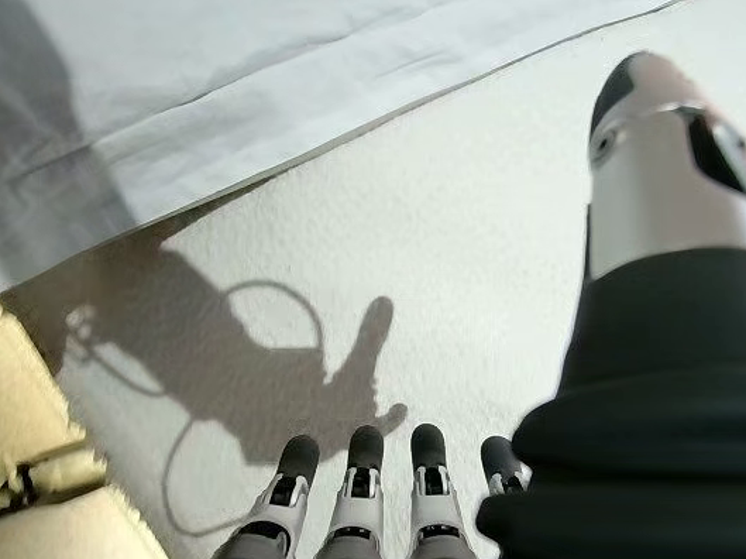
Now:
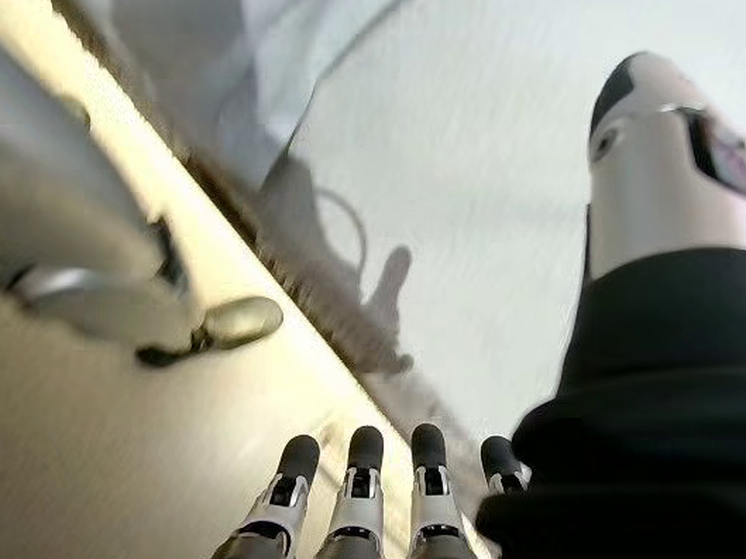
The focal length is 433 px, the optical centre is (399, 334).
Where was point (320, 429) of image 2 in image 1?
out of view
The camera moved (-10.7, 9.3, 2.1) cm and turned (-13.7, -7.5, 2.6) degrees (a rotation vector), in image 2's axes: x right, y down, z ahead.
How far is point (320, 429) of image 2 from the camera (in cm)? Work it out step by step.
Same point in image 1: out of view, so can't triangulate
Depth: about 59.6 cm
